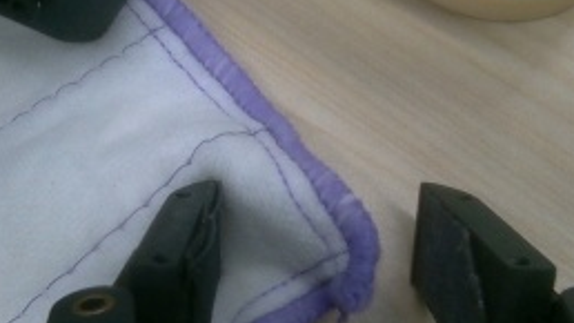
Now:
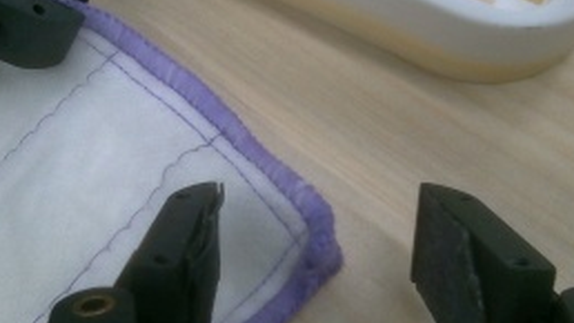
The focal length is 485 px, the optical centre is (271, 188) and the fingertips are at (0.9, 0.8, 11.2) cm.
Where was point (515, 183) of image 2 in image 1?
[537, 128]
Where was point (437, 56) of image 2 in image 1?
out of view
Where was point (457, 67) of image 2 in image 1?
[476, 4]
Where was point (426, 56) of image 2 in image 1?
out of view
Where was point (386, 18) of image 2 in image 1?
out of view
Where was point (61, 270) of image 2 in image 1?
[63, 247]
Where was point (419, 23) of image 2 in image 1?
out of view
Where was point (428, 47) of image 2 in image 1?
out of view
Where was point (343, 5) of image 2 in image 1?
out of view
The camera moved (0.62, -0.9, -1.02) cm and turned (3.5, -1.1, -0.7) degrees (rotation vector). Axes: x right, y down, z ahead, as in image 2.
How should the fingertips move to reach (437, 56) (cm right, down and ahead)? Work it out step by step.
Same point in image 1: out of view, so can't triangulate
Depth ≈ 13.2 cm
Right of the camera = (x - centre x) · depth / focal length = (437 - 271) · 13.2 / 485 = 4.5 cm
Down from the camera = (y - centre y) · depth / focal length = (56 - 188) · 13.2 / 485 = -3.6 cm
Offset = (right, down, depth) - fingertips = (4.5, -3.6, 13.2) - (0.9, 0.8, 11.2) = (3.6, -4.4, 2.0) cm
Between the fingers? no
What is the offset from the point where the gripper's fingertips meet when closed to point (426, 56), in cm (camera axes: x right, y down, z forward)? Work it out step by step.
Same point in image 1: out of view, so can't triangulate
Depth ≈ 13.4 cm
Right of the camera = (x - centre x) · depth / focal length = (426 - 271) · 13.4 / 485 = 4.3 cm
Down from the camera = (y - centre y) · depth / focal length = (56 - 188) · 13.4 / 485 = -3.6 cm
Offset = (right, down, depth) - fingertips = (4.3, -3.6, 13.4) - (0.9, 0.8, 11.2) = (3.4, -4.4, 2.2) cm
Between the fingers? no
